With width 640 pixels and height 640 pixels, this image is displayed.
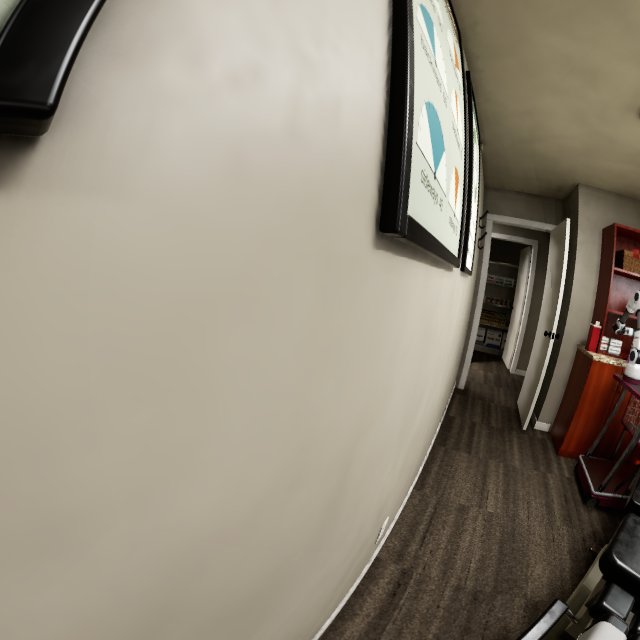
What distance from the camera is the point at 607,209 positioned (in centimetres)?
167.9

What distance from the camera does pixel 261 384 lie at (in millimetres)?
166

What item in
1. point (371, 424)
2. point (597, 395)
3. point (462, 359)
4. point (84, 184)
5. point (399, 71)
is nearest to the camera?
point (84, 184)

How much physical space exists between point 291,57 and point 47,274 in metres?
0.164

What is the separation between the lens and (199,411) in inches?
5.07

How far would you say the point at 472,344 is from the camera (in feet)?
10.338

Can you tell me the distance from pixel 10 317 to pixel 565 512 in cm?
239.4

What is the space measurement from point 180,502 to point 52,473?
0.074 metres

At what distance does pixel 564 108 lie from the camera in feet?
3.178

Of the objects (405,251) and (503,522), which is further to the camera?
(503,522)

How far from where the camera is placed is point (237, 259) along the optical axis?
133 mm

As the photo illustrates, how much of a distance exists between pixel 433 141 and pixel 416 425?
2.539 ft

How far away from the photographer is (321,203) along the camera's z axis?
18.1 cm

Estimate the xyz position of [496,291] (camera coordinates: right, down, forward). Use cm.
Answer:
(348.8, -56.3, 511.6)

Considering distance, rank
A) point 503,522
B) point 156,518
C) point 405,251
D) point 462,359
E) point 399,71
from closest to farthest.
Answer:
point 156,518
point 399,71
point 405,251
point 503,522
point 462,359

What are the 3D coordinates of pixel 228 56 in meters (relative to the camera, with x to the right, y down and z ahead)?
(-0.042, -0.120, 0.092)

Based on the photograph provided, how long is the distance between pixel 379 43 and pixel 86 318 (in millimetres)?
336

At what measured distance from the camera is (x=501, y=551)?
39.77 inches

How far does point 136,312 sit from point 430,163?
42.1 centimetres

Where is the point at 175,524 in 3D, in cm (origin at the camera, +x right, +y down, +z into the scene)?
(-7.8, 11.1, 12.0)

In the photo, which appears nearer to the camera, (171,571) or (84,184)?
(84,184)

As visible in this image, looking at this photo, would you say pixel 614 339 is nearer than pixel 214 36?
No

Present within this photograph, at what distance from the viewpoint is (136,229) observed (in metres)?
0.087
